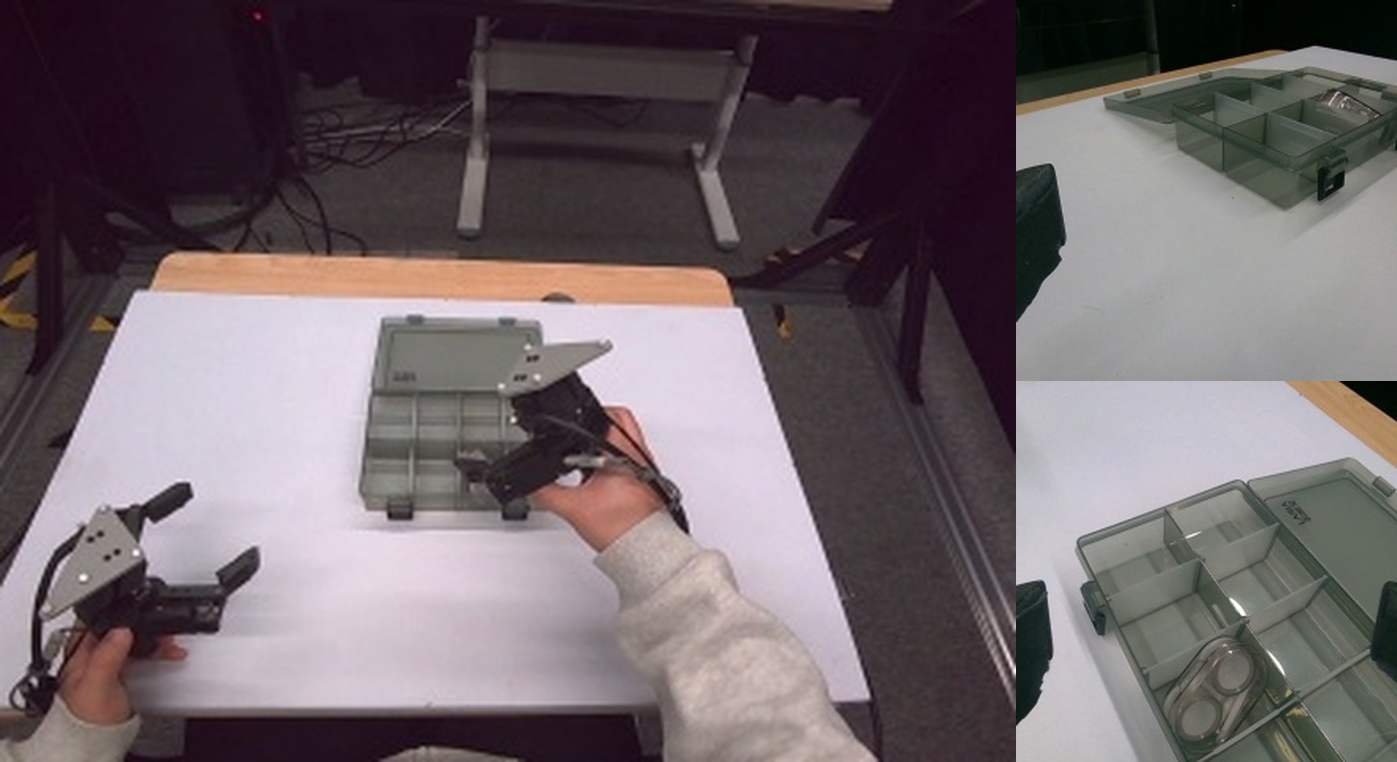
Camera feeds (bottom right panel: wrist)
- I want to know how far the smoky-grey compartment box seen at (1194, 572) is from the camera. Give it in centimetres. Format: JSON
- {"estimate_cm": 22.4}
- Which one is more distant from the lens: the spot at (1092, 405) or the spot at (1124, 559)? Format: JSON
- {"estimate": "spot at (1092, 405)"}
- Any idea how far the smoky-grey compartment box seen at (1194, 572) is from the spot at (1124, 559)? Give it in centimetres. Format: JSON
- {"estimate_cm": 6.2}
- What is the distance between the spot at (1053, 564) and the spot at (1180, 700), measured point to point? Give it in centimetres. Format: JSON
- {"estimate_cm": 14.4}
